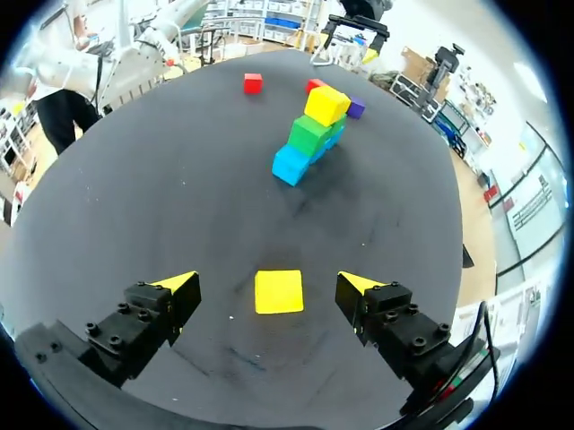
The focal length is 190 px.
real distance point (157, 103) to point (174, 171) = 182 millimetres
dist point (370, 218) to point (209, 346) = 209 millimetres
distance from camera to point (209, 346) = 113 millimetres
